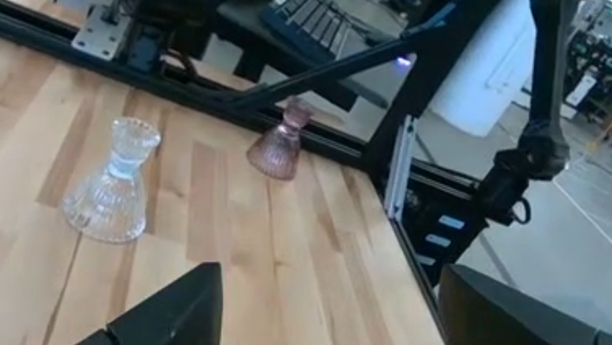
[request] Please compute the straight-line distance between the spot at pixel 5,332 and the spot at pixel 425,30.
a: 1222 mm
b: 5190 mm
c: 593 mm
d: 2518 mm
[reply] c
[request] The spot at pixel 269,41 is further than the spot at pixel 477,10 by how much?
a: 421 mm
b: 244 mm
c: 726 mm
[reply] b
[request] Is it the case that the spot at pixel 414,285 lies farther from the camera than the spot at pixel 425,30?
a: Yes
b: No
[reply] b
[request] Okay, how far behind the spot at pixel 5,332 does the spot at pixel 555,300 sit?
a: 1067 mm
b: 533 mm
[reply] b
[request] depth of the spot at pixel 383,310
a: 312 mm
b: 529 mm
[reply] b
